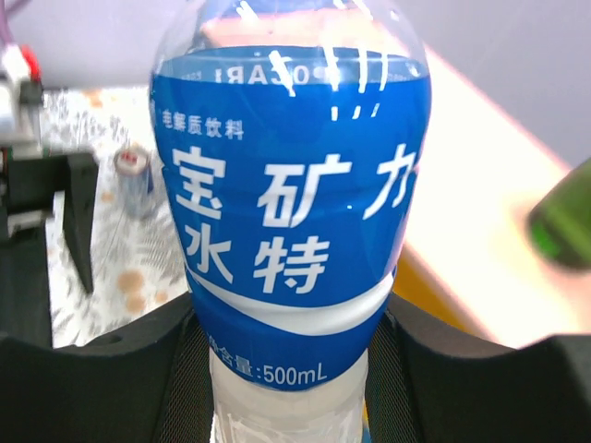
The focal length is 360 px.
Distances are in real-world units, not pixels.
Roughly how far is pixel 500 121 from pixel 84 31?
78.4cm

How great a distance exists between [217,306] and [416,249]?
0.617ft

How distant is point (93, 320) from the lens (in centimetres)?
54.6

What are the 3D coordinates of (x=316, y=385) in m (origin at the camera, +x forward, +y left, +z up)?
(0.089, -0.005, -0.039)

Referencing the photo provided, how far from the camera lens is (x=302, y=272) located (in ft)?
0.233

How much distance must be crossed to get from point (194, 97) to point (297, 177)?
2.2 centimetres

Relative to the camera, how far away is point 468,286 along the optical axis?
23.4cm

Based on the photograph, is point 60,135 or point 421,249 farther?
point 60,135

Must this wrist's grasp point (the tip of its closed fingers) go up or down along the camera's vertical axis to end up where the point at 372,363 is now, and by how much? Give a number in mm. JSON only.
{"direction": "down", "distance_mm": 21}

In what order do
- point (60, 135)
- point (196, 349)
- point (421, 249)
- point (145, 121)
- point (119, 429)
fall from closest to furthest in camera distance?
point (119, 429), point (196, 349), point (421, 249), point (60, 135), point (145, 121)

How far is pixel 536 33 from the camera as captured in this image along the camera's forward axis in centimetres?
55.0

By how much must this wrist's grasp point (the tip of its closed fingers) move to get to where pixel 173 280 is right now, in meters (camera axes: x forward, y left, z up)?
(0.457, 0.204, -0.072)

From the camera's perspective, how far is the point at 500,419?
4.7 centimetres

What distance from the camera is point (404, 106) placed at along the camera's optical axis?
6.5cm

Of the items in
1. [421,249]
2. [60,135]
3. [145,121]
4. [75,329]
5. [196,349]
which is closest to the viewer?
[196,349]

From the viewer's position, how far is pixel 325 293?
7.5 centimetres

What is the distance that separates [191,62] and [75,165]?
28.0cm

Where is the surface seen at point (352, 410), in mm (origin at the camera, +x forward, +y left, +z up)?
(109, -17, -56)

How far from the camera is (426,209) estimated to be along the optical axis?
26.1 cm

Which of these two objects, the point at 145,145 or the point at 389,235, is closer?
the point at 389,235

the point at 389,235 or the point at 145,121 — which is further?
the point at 145,121

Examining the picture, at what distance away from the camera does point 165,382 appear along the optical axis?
2.83 inches

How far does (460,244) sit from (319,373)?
7.83 inches

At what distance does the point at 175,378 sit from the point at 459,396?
0.184ft

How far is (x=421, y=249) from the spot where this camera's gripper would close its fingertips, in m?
0.125

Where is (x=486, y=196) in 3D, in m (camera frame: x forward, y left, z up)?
(0.284, -0.150, 0.023)

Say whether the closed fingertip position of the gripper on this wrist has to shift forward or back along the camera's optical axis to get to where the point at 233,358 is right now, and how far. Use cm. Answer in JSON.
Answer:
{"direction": "back", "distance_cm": 6.4}
